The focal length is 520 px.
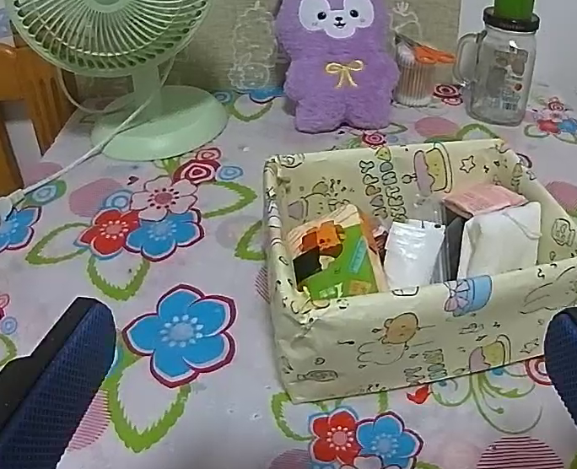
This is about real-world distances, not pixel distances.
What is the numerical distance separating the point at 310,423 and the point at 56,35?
40.3 cm

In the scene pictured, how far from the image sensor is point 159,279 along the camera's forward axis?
0.425m

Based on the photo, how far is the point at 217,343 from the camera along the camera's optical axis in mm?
371

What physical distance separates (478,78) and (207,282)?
414 millimetres

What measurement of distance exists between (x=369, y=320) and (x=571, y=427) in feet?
0.557

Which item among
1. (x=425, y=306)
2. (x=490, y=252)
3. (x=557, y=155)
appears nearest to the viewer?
(x=425, y=306)

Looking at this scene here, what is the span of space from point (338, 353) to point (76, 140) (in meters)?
0.475

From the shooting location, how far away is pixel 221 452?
0.303m

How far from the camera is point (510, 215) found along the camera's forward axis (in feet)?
1.009

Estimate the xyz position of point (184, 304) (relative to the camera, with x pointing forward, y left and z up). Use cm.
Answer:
(40.2, 8.2, -5.6)

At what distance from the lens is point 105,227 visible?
0.476 meters

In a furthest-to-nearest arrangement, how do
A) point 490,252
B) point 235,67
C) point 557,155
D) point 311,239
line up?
point 235,67
point 557,155
point 311,239
point 490,252

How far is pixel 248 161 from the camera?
1.846 feet

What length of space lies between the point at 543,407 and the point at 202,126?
1.547 ft

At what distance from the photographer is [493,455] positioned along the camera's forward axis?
286mm

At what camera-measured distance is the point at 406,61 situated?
619mm

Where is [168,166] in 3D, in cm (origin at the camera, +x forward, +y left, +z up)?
(56.1, 13.3, 7.2)

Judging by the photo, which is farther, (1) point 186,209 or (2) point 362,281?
(1) point 186,209

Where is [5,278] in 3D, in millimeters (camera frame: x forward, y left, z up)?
(419, 255, -48)

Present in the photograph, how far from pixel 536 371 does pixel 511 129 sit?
14.47 inches

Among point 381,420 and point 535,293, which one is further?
point 381,420

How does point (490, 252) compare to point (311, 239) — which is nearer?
point (490, 252)

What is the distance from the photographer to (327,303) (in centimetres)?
26.3
